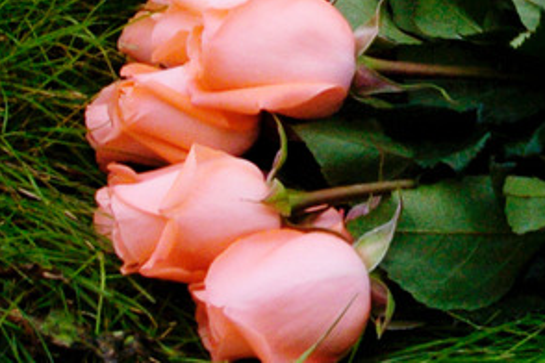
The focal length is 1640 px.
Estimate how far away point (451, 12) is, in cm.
62.0
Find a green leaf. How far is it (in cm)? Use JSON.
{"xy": [456, 245], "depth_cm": 57.2}
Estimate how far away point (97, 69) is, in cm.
68.9
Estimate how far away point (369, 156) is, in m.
0.594
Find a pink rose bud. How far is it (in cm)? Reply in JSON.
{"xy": [182, 213], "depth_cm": 55.9}
